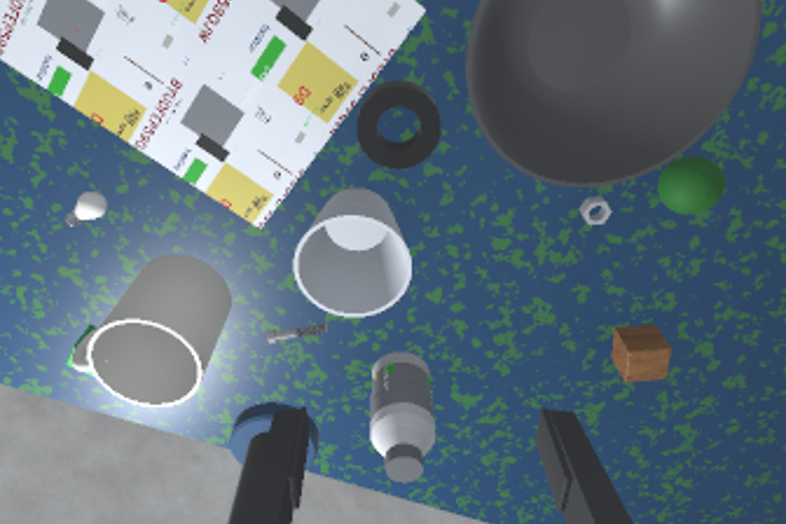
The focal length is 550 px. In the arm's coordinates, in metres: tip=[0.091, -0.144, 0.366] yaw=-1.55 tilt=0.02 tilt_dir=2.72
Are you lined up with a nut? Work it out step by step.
Nut: at (600, 216)
Going straight down, the gripper lands at: (395, 101)
Error right in the picture: about 0.163 m
Error up in the picture: about -0.094 m
Picture right, in the arm's axes = (cos(yaw), sin(yaw)) = (cos(-1.55), sin(-1.55)) = (0.021, -1.000)
Picture up, in the arm's axes = (-sin(yaw), cos(yaw)) = (1.000, 0.021)
Move = error right * picture right + error up * picture up = 0.163 * (0.021, -1.000) + (-0.094) * (1.000, 0.021) = (-0.091, -0.165) m
Target = tip + move = (0.091, -0.144) + (-0.091, -0.165) = (0.000, -0.309) m
Distance to move = sqrt((-0.091)^2 + (-0.165)^2) = 0.188 m
Lined up (within 0.02 m)? 0.188 >= 0.02, so no
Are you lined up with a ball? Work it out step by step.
Ball: at (691, 185)
Going straight down, the gripper lands at: (395, 101)
Error right in the picture: about 0.207 m
Error up in the picture: about -0.054 m
Picture right, in the arm's axes = (cos(yaw), sin(yaw)) = (cos(-1.55), sin(-1.55)) = (0.021, -1.000)
Picture up, in the arm's axes = (-sin(yaw), cos(yaw)) = (1.000, 0.021)
Move = error right * picture right + error up * picture up = 0.207 * (0.021, -1.000) + (-0.054) * (1.000, 0.021) = (-0.050, -0.208) m
Target = tip + move = (0.091, -0.144) + (-0.050, -0.208) = (0.041, -0.352) m
Distance to move = sqrt((-0.050)^2 + (-0.208)^2) = 0.214 m
Lined up (within 0.02 m)? 0.214 >= 0.02, so no
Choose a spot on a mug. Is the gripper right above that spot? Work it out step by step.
Mug: at (150, 352)
Going straight down, the gripper lands at: (395, 101)
Error right in the picture: about -0.207 m
Error up in the picture: about -0.209 m
Picture right, in the arm's axes = (cos(yaw), sin(yaw)) = (cos(-1.55), sin(-1.55)) = (0.021, -1.000)
Picture up, in the arm's axes = (-sin(yaw), cos(yaw)) = (1.000, 0.021)
Move = error right * picture right + error up * picture up = -0.207 * (0.021, -1.000) + (-0.209) * (1.000, 0.021) = (-0.213, 0.203) m
Target = tip + move = (0.091, -0.144) + (-0.213, 0.203) = (-0.122, 0.059) m
Distance to move = sqrt((-0.213)^2 + 0.203^2) = 0.294 m
Lined up (within 0.02 m)? 0.294 >= 0.02, so no
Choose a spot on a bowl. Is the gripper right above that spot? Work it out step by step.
Bowl: at (614, 36)
Going straight down, the gripper lands at: (395, 101)
Error right in the picture: about 0.146 m
Error up in the picture: about 0.039 m
Picture right, in the arm's axes = (cos(yaw), sin(yaw)) = (cos(-1.55), sin(-1.55)) = (0.021, -1.000)
Picture up, in the arm's axes = (-sin(yaw), cos(yaw)) = (1.000, 0.021)
Move = error right * picture right + error up * picture up = 0.146 * (0.021, -1.000) + 0.039 * (1.000, 0.021) = (0.042, -0.145) m
Target = tip + move = (0.091, -0.144) + (0.042, -0.145) = (0.133, -0.289) m
Distance to move = sqrt(0.042^2 + (-0.145)^2) = 0.151 m
Lined up (within 0.02 m)? 0.151 >= 0.02, so no
